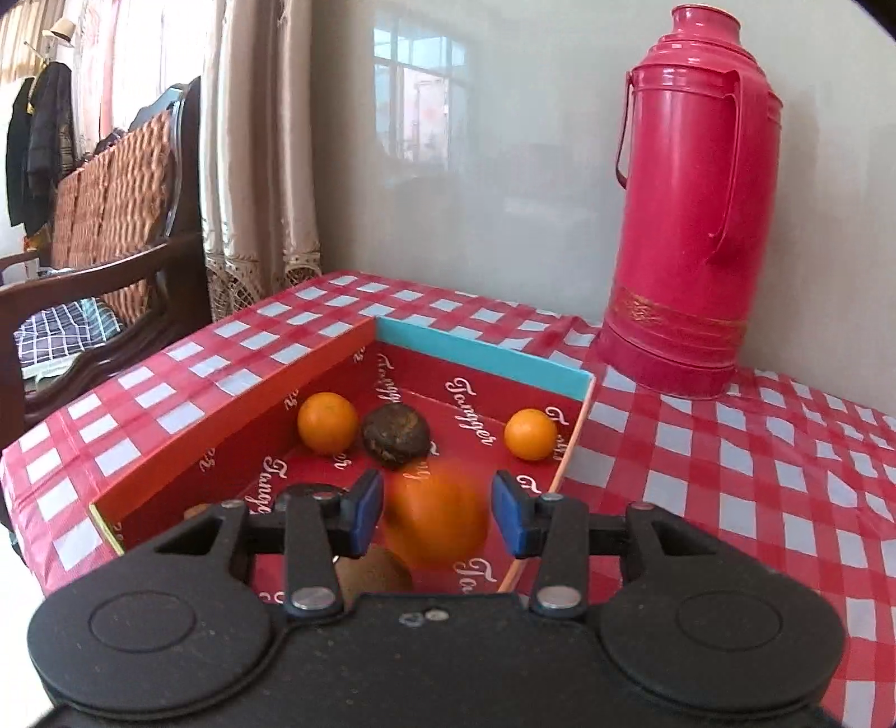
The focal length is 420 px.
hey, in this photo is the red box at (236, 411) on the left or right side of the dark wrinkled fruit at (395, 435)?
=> Left.
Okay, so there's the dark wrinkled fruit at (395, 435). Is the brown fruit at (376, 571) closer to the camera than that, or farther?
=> Closer.
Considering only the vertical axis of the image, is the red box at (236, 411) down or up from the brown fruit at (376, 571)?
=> Up.
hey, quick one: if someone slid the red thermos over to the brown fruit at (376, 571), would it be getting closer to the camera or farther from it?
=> Closer.
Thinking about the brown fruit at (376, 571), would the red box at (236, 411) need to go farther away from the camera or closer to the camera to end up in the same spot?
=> Closer.
